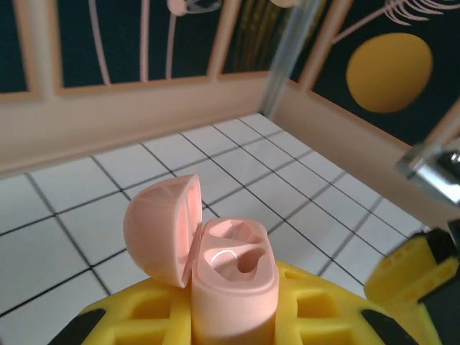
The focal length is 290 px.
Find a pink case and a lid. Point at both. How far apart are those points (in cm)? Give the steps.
Pink case: at (226, 254), depth ≈ 7.5 cm
Lid: at (163, 218), depth ≈ 6.3 cm
Offset in the image plane ≈ 1.8 cm
Depth offset = 7.5 − 6.3 = 1.2 cm
Total distance = √(offset in the image plane² + depth offset²) = √(1.8² + 1.2²) = 2.2 cm
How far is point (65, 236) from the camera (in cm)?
36.7
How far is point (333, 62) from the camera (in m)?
0.727
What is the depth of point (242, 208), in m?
0.503
